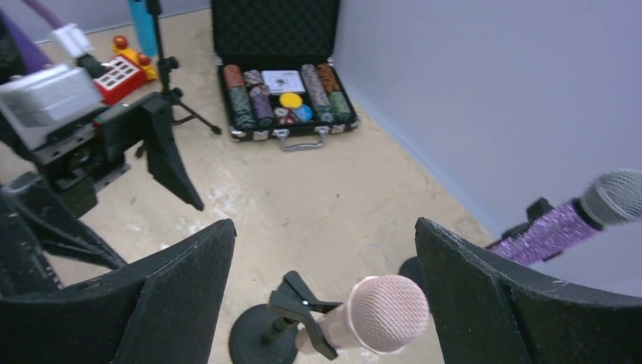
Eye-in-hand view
Prompt: Report the depth value at the purple microphone located at (x=607, y=206). (in m) Digits only.
Response: 0.304

Prompt: My fingers vs the purple microphone located at (x=607, y=206): how far apart, left to right, in m? Digits only. Positive means right.
Response: 0.265

